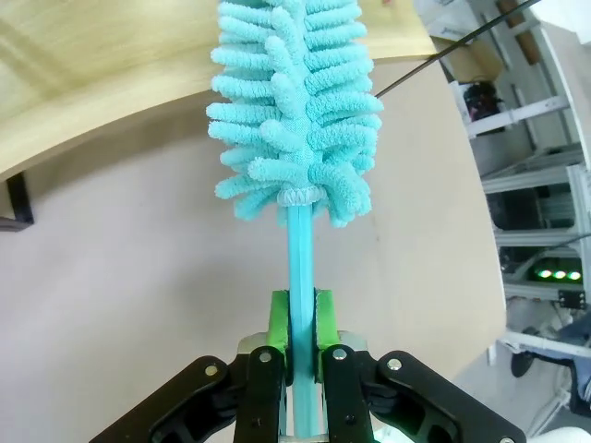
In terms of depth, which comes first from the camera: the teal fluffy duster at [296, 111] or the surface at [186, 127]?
teal fluffy duster at [296, 111]
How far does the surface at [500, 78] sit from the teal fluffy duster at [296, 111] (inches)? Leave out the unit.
96.1
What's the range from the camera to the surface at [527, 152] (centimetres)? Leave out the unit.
192.5
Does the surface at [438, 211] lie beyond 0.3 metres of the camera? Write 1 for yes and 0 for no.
1
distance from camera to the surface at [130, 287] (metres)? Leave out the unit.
0.308
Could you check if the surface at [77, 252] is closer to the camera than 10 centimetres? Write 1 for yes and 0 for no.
0
